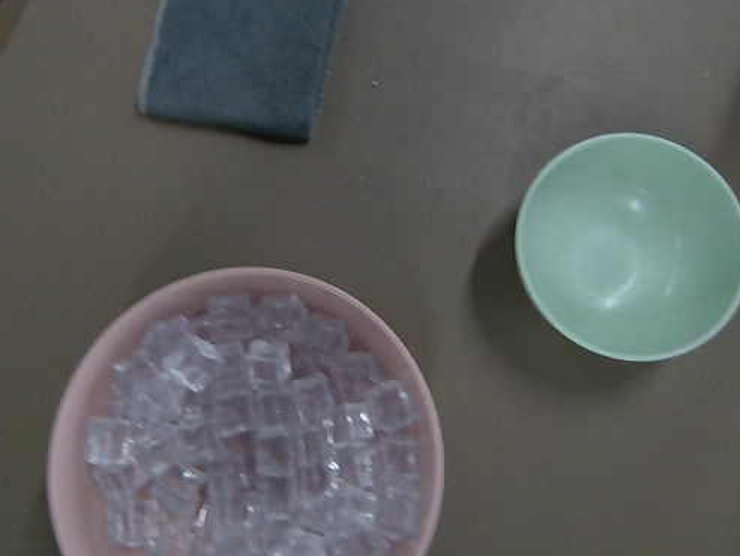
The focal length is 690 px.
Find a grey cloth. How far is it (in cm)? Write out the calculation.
Position in the image: (242, 41)
Endpoints: (155, 32), (328, 58)
Size in the image = sqrt((328 - 155)**2 + (58 - 32)**2) = 175 px
Actual size ~ 12.3 cm
Depth = focal length * actual size / size in the image = 690 * 12.3 / 175 = 48.5 cm
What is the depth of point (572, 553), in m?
0.42
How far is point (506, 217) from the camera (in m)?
0.46
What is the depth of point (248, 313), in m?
0.39
